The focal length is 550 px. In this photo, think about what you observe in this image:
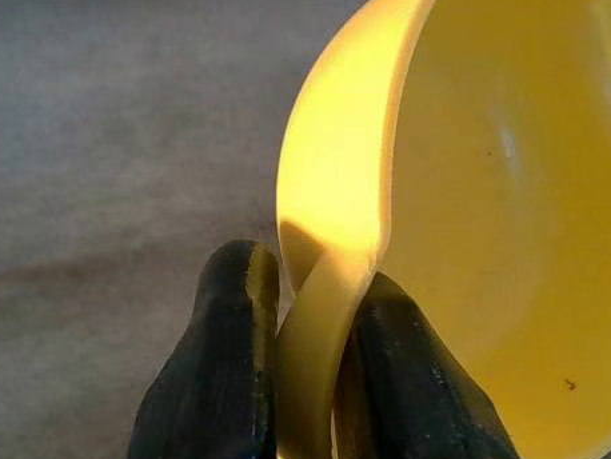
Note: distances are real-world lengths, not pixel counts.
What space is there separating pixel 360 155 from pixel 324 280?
19mm

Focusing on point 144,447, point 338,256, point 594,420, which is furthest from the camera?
point 594,420

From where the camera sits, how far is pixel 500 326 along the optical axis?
0.167 metres

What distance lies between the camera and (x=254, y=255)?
0.083 metres

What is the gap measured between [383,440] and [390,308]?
0.058ft

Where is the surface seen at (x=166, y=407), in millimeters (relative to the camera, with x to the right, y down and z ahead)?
(-16, 20, 61)

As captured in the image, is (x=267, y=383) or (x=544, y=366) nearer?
(x=267, y=383)

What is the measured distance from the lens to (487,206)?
17.0 cm

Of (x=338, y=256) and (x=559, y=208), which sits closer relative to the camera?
(x=338, y=256)

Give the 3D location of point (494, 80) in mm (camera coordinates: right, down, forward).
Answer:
(54, -43, 162)

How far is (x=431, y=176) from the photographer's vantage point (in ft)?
0.531

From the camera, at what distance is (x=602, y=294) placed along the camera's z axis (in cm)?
16.7

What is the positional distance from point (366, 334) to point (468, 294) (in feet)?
0.339

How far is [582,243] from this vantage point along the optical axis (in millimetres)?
172

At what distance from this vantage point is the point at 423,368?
0.067 m

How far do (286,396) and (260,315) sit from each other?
1.6 centimetres

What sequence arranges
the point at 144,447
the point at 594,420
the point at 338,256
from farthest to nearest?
1. the point at 594,420
2. the point at 338,256
3. the point at 144,447

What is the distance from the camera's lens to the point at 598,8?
143 mm

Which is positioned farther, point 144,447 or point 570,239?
point 570,239

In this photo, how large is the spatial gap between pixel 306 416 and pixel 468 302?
102 millimetres

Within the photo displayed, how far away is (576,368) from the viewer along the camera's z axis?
16.0cm

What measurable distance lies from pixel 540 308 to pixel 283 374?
117mm

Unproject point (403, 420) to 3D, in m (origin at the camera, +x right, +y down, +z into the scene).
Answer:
(0.011, 0.022, 0.062)
